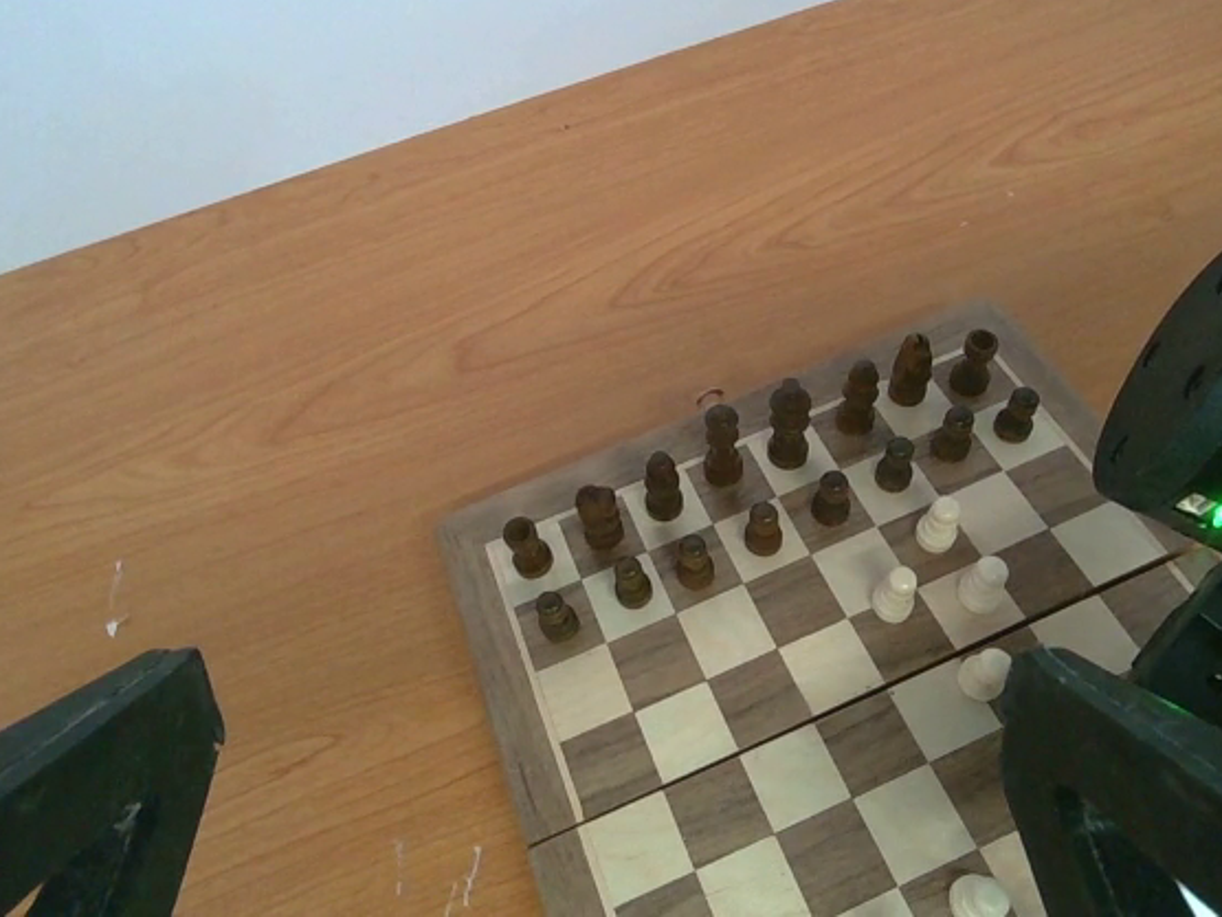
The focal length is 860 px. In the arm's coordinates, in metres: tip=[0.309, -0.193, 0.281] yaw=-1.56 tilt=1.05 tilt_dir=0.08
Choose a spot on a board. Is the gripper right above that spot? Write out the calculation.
Board: pixel (669, 687)
Going straight down, the gripper lands at: (693, 908)
Gap right in the image ≈ -0.004 m
Gap up in the image ≈ 0.073 m
Image right, in the arm's axes = (cos(yaw), sin(yaw)) = (cos(-1.56), sin(-1.56)) = (0.011, -1.000)
Image up, in the arm's axes = (-sin(yaw), cos(yaw)) = (1.000, 0.011)
Move = gap right × image right + gap up × image up = -0.004 × (0.011, -1.000) + 0.073 × (1.000, 0.011) = (0.073, 0.005) m
Target = tip + move = (0.309, -0.193) + (0.073, 0.005) = (0.382, -0.188) m
Distance to move = √(0.073² + 0.005²) = 0.073 m
Lined up (within 0.02 m)? 0.073 ≥ 0.02, so no
